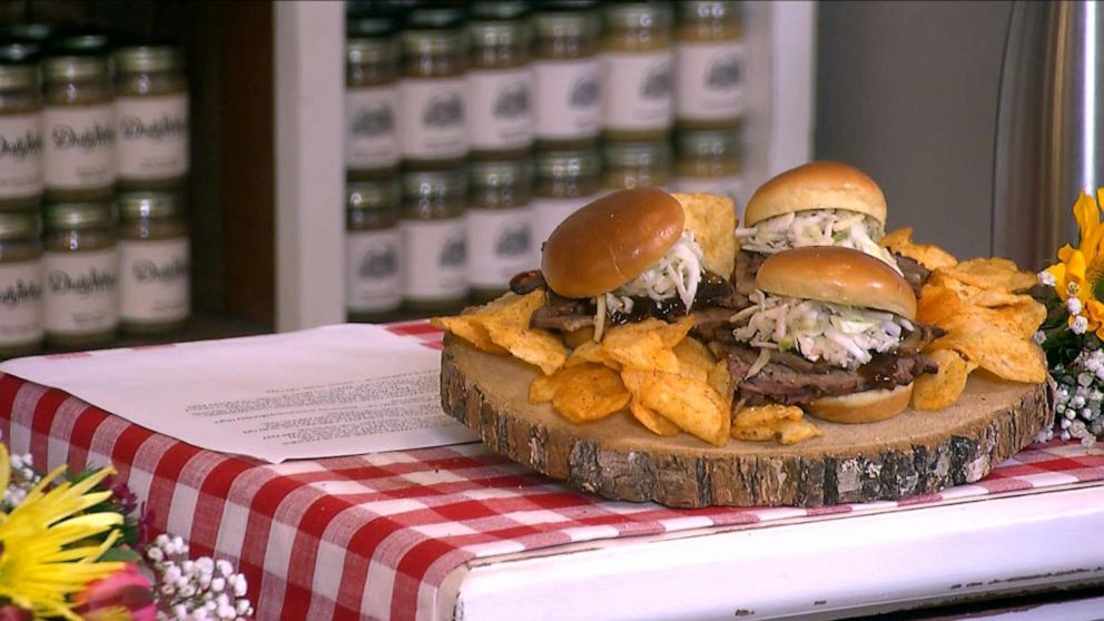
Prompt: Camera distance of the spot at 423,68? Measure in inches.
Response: Its depth is about 101.6 inches.

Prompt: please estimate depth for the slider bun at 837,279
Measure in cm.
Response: It's roughly 144.0 centimetres from the lens.

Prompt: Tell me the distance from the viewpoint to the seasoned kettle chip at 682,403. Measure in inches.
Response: 56.5 inches from the camera.

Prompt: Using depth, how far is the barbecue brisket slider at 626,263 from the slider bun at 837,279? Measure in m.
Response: Somewhere around 0.116 metres.

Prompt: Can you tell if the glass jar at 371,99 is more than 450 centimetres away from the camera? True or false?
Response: false

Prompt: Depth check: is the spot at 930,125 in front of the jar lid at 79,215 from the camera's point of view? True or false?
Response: false

